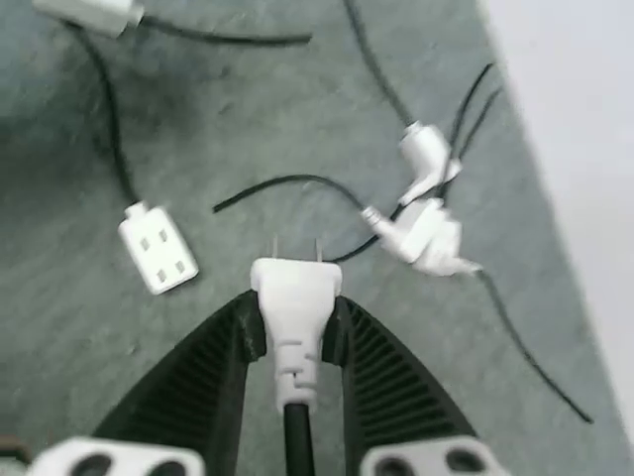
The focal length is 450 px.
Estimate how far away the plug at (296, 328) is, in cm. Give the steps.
Actual span ≈ 4.1 cm
Opposite edges: (296, 260), (296, 402)
Span in the image = 402 - 260 = 142 px
Depth = focal length * actual span / span in the image = 450 * 4.1 / 142 = 13.0 cm
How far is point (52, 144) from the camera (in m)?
0.28
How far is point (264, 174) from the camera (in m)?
0.34
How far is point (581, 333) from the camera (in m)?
0.49
